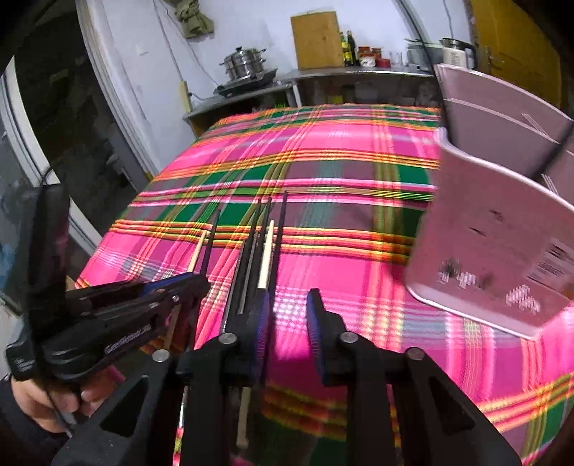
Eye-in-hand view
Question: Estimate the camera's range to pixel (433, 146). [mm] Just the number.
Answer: 247

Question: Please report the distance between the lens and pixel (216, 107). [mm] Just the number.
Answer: 1089

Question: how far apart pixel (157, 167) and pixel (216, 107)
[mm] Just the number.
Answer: 509

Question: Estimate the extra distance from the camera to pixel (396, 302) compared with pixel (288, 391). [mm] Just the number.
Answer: 21

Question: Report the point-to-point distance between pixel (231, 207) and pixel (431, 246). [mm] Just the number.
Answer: 212

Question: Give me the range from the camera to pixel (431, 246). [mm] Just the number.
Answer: 105

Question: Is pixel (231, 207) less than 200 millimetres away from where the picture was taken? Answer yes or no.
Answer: No.

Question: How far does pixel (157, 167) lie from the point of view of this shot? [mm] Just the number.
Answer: 1137

